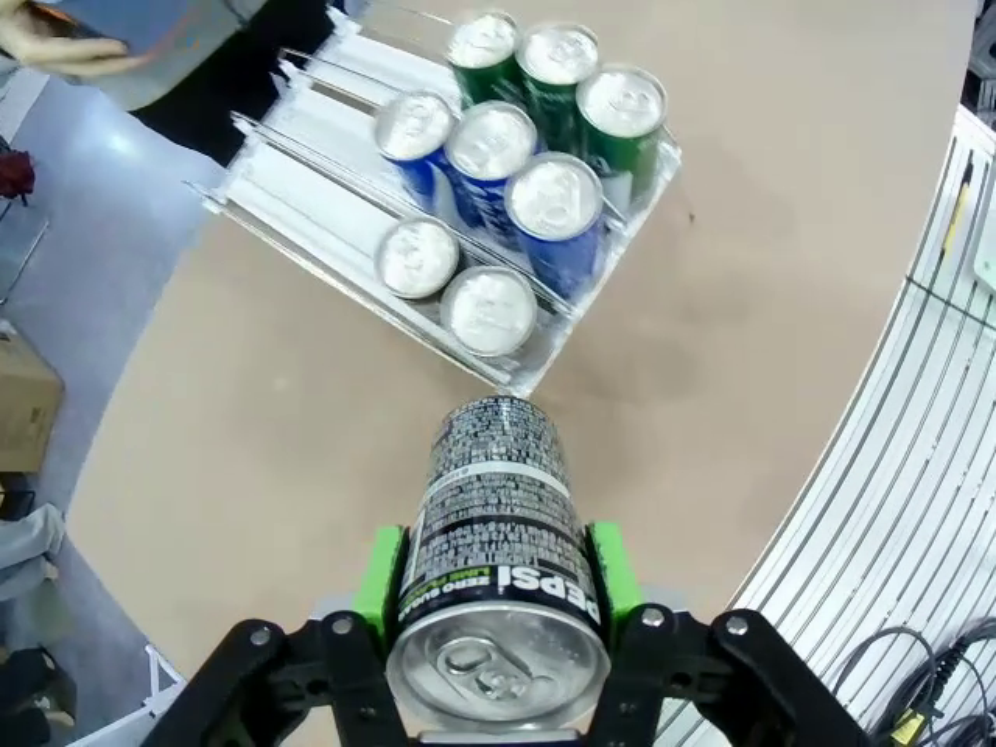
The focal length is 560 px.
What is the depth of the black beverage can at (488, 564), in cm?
13.0
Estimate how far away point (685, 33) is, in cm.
43.9
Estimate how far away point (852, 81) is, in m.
0.408
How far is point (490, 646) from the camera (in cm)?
10.5
